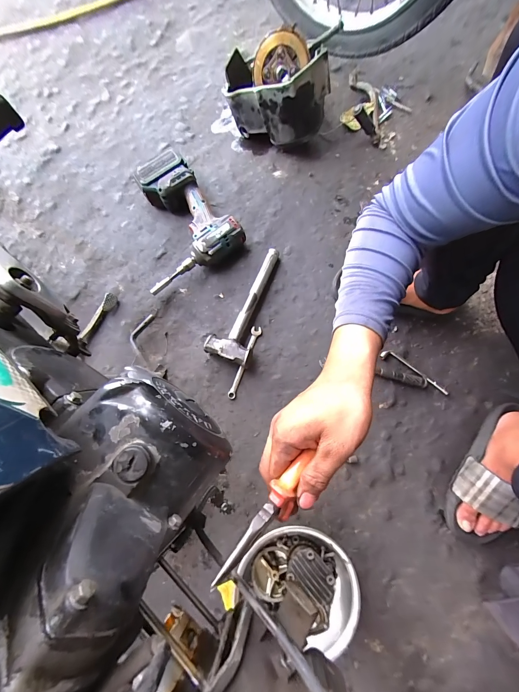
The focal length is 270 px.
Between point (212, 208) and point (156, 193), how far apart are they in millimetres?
122

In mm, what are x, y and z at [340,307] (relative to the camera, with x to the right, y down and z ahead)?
(88, -42, 291)

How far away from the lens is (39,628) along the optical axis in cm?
11.8

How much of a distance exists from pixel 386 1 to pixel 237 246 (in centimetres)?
63.8

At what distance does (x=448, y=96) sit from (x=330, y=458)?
1.016 meters

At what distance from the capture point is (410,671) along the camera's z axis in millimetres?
478

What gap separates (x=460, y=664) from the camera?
0.468 metres

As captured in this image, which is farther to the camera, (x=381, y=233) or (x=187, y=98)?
(x=187, y=98)

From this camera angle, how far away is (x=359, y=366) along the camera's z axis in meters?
0.245

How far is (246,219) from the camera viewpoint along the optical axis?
0.627 meters

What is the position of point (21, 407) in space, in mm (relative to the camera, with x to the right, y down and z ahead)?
(-133, 35, 152)

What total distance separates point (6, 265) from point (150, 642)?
327mm

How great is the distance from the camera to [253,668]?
19.1 centimetres

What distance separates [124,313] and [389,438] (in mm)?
614

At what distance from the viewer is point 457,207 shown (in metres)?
0.254

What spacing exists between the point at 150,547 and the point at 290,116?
2.482ft

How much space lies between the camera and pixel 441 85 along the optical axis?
2.396ft

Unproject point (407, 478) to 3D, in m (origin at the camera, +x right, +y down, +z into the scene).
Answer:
(0.294, 0.263, 0.535)

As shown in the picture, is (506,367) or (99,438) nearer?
(99,438)

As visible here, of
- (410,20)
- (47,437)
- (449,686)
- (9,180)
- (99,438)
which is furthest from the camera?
(9,180)

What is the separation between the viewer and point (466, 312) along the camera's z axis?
0.596 meters

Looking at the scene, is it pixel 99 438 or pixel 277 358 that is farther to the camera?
pixel 277 358

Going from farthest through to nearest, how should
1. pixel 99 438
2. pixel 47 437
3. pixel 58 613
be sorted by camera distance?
pixel 99 438 > pixel 47 437 > pixel 58 613
